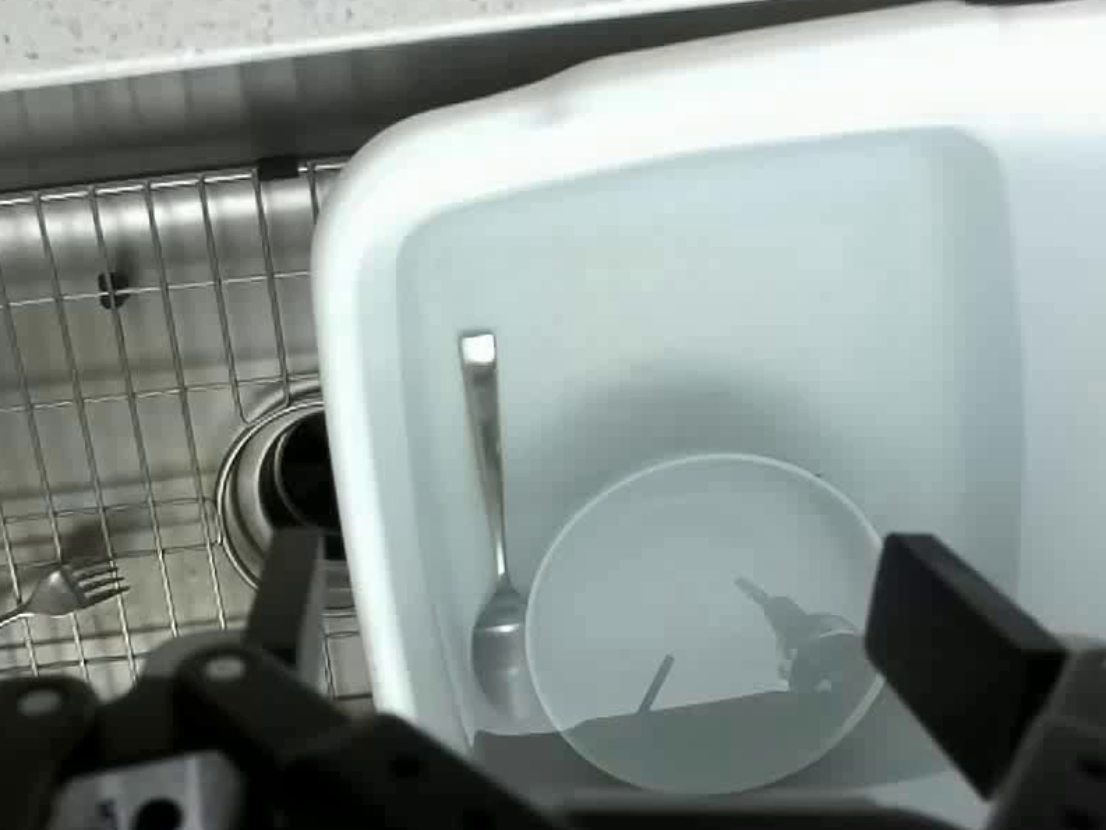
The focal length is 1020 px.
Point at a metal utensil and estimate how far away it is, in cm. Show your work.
Position in the image: (498, 635)
Edge pixels: (463, 335), (510, 716)
Span in the image = sqrt((510 - 463)^2 + (716 - 335)^2) = 384 px
Actual span ≈ 19.4 cm
Distance from the camera = focal length * actual span / span in the image = 1020 * 19.4 / 384 = 51.5 cm
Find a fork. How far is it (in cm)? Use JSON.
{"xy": [82, 582], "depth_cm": 56.5}
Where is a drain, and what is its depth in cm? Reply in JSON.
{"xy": [275, 484], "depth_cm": 56.3}
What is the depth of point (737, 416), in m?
0.494
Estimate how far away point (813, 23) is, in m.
0.307
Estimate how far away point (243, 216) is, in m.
0.516
